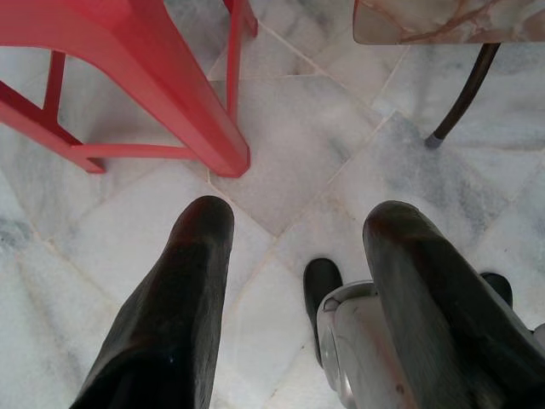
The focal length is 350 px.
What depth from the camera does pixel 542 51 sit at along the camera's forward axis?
2.136 feet

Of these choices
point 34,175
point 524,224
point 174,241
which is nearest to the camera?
point 174,241

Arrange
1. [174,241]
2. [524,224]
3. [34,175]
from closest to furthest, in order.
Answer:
[174,241] → [524,224] → [34,175]

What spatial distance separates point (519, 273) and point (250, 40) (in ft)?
2.212

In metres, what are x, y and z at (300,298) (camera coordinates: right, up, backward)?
(0.050, -0.172, -0.628)

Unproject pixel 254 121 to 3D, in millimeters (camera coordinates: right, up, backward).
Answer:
(-36, 164, -678)

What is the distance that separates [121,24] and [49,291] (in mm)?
599

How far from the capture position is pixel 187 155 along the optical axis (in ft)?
1.843

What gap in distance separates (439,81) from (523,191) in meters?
0.257

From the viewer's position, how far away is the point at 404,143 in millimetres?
651

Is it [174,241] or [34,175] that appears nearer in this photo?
[174,241]

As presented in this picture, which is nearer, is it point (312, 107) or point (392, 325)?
point (392, 325)

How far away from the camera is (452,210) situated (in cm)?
63.2

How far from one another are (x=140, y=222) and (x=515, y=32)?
64.5 cm

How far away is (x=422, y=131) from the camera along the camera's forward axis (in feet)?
2.137

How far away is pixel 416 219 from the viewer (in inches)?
3.50

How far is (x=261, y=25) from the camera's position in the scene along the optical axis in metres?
0.702

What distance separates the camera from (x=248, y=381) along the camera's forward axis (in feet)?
2.034

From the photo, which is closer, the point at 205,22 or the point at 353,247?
the point at 353,247

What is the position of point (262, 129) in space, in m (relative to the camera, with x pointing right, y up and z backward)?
(-0.019, 0.146, -0.675)

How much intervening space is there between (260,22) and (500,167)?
0.547 metres

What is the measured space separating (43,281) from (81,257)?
3.53 inches

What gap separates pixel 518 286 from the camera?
0.609m
